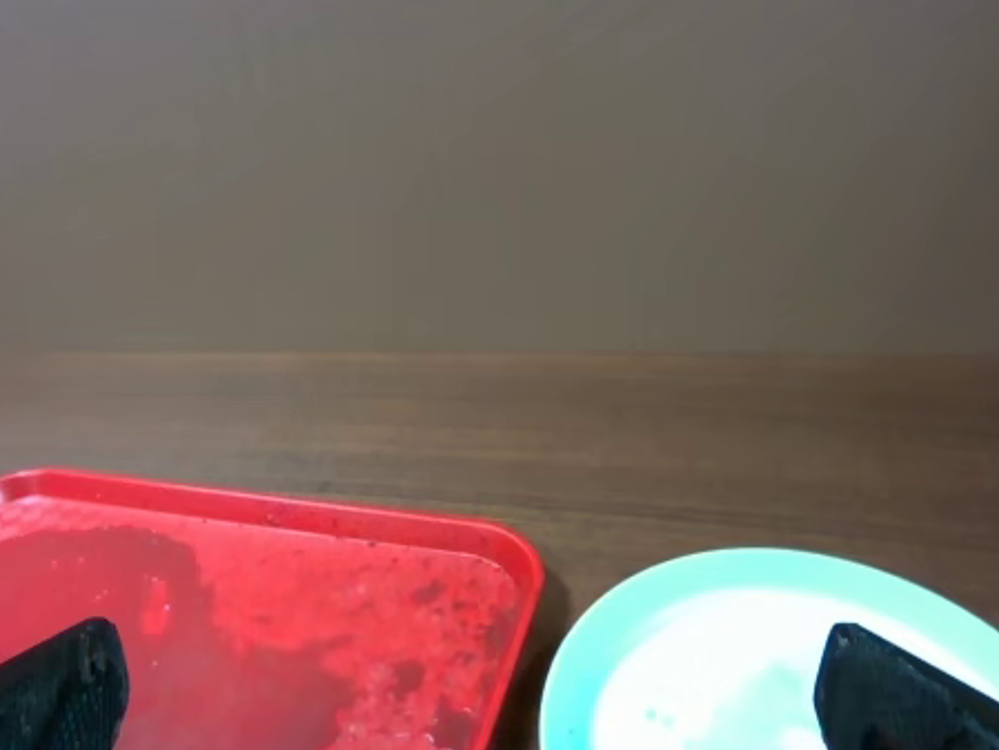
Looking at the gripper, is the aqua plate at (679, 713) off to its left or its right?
Right.
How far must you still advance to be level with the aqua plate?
13.2 cm.
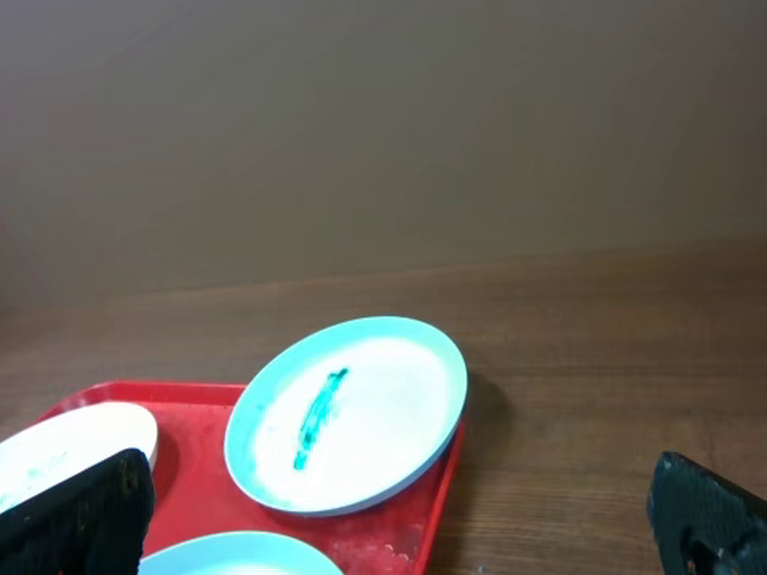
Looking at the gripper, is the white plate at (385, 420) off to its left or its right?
Left.
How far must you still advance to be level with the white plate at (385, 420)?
22.8 cm.
